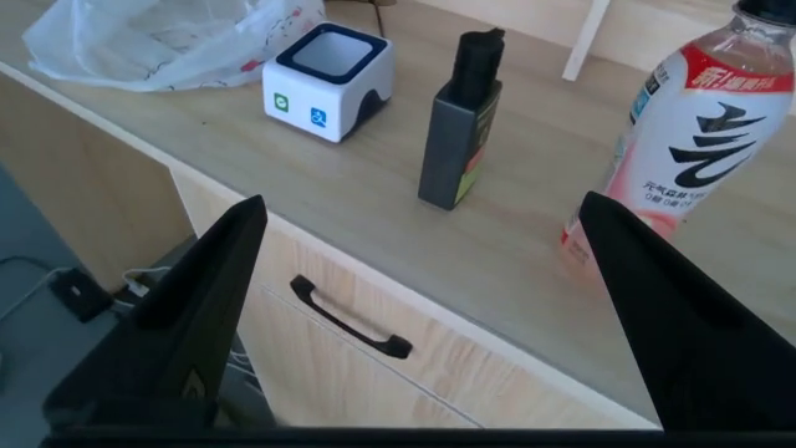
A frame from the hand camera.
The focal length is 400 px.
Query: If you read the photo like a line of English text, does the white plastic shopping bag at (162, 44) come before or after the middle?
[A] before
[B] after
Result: A
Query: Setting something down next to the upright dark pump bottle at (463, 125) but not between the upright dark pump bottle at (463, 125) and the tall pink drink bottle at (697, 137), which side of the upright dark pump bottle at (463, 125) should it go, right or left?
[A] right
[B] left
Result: B
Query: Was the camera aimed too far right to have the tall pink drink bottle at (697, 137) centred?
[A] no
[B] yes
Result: A
